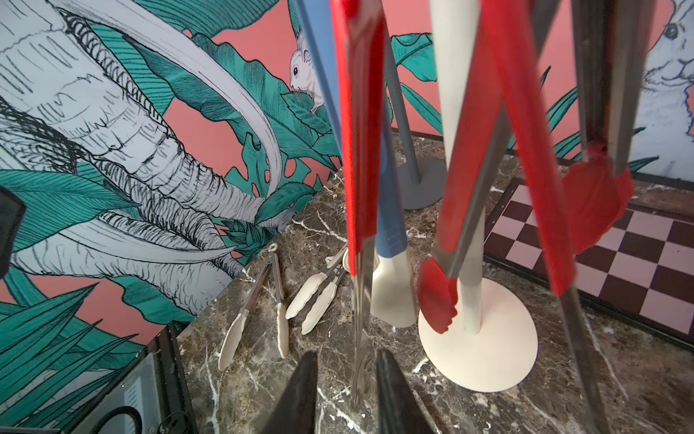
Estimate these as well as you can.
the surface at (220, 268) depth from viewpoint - 60 centimeters
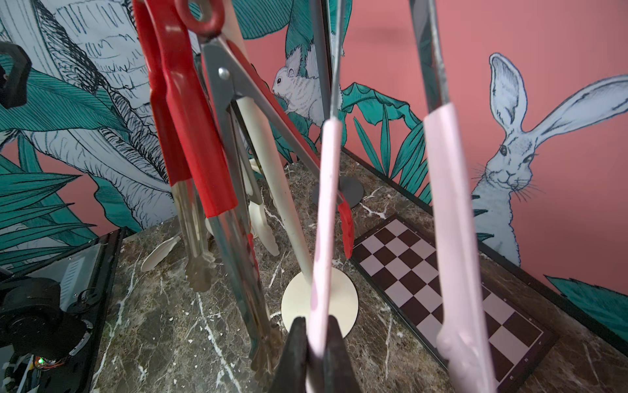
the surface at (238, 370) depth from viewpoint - 35 centimeters
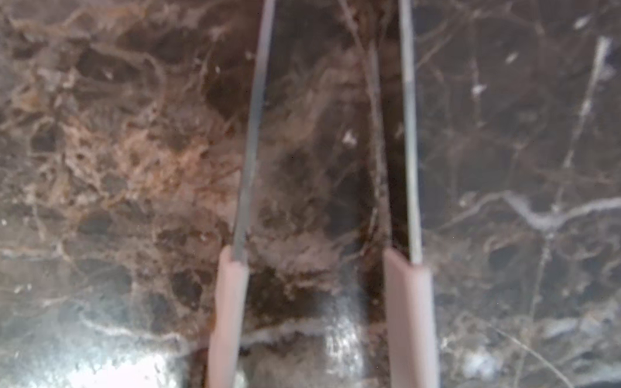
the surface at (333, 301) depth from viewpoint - 10 centimeters
